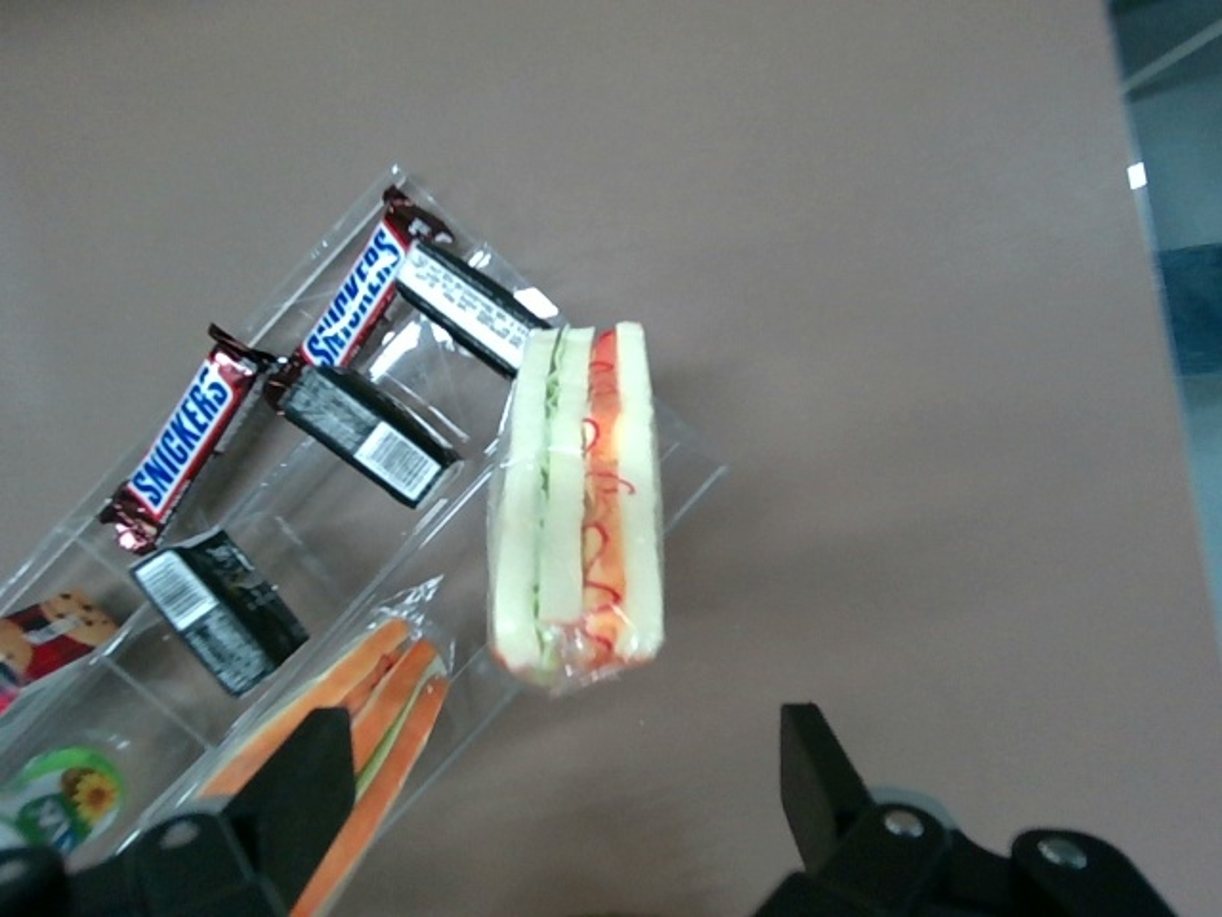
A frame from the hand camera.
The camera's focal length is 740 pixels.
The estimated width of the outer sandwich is 59 millimetres.
